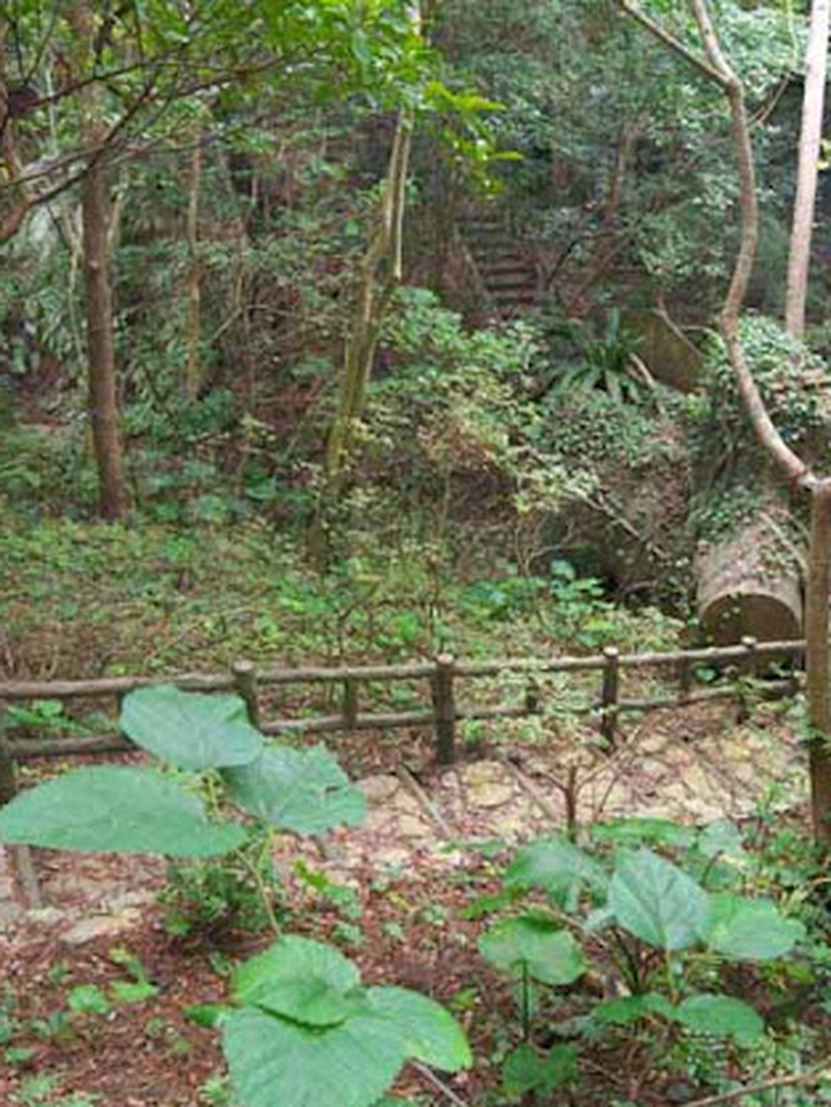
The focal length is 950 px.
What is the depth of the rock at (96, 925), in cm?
344.5
